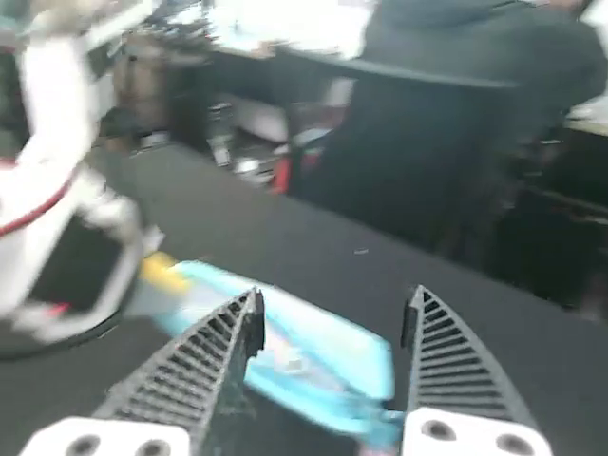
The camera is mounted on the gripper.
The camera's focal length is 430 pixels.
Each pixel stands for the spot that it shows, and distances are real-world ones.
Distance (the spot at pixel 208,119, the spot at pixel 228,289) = 79.6 inches.
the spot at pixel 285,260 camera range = 17.3 inches.
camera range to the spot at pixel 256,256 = 17.4 inches.
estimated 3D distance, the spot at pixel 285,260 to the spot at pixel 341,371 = 9.2 inches.
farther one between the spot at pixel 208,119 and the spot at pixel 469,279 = The spot at pixel 208,119.
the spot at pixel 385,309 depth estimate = 15.6 inches.
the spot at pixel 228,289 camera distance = 8.7 inches.
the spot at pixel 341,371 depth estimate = 8.4 inches.
